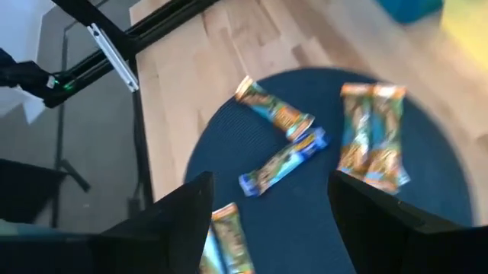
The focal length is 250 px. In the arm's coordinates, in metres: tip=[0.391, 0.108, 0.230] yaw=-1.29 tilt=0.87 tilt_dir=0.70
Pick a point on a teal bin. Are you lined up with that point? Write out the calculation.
Teal bin: at (407, 14)
Spot straight below the gripper: (339, 220)
Gap right in the image ~ 0.131 m
Gap up in the image ~ 0.271 m
Image right, in the arm's axes = (cos(yaw), sin(yaw)) = (cos(-1.29), sin(-1.29)) = (0.277, -0.961)
Image up, in the arm's axes = (-sin(yaw), cos(yaw)) = (0.961, 0.277)
Move = gap right * image right + gap up * image up = 0.131 * (0.277, -0.961) + 0.271 * (0.961, 0.277) = (0.297, -0.051) m
Goal = tip + move = (0.391, 0.108) + (0.297, -0.051) = (0.688, 0.057) m
Distance to move = sqrt(0.297**2 + (-0.051)**2) = 0.301 m
Lined up (within 0.02 m)? 0.301 >= 0.02, so no
